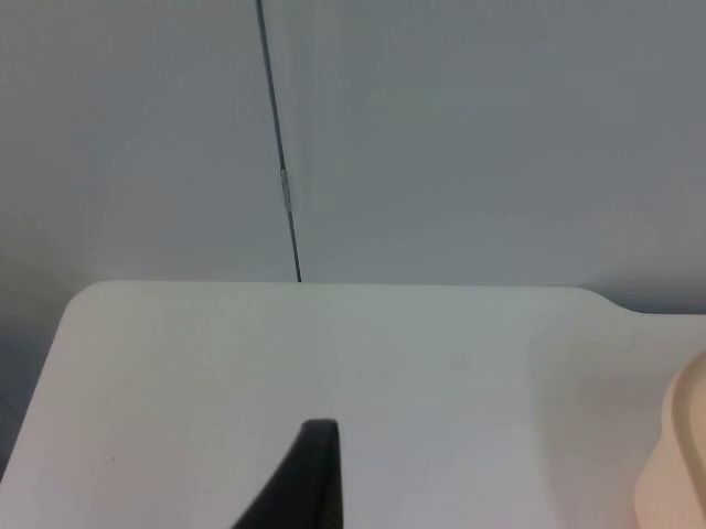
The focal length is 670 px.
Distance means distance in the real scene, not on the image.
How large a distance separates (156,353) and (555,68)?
403 millimetres

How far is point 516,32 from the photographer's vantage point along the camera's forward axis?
1.453ft

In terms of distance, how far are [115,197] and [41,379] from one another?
0.170 meters

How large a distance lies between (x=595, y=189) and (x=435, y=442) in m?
0.241

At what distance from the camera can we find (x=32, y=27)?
45.2 centimetres

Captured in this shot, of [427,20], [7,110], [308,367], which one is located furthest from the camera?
[308,367]

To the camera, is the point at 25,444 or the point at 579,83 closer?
the point at 579,83

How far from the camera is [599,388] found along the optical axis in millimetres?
575

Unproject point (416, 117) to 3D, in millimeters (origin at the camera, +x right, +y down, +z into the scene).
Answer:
(43, -118, 499)

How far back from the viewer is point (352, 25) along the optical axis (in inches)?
17.48

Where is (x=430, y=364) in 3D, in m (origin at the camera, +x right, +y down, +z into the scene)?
(0.064, 0.077, 0.593)

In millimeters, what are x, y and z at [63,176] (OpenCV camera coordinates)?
(-240, -82, 558)

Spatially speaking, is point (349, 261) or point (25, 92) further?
point (349, 261)

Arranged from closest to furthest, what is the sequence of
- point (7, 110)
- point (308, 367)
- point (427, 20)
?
point (427, 20) → point (7, 110) → point (308, 367)

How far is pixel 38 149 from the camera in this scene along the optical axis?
53.5 cm

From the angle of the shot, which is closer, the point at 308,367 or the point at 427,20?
the point at 427,20

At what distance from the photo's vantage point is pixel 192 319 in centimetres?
62.9

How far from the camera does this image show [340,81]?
1.566 feet

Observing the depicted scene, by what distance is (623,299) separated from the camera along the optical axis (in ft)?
2.160

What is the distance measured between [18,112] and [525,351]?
453mm

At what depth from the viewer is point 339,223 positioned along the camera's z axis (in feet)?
1.936

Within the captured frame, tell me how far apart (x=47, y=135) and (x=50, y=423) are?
233 millimetres

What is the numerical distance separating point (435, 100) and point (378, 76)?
0.148ft
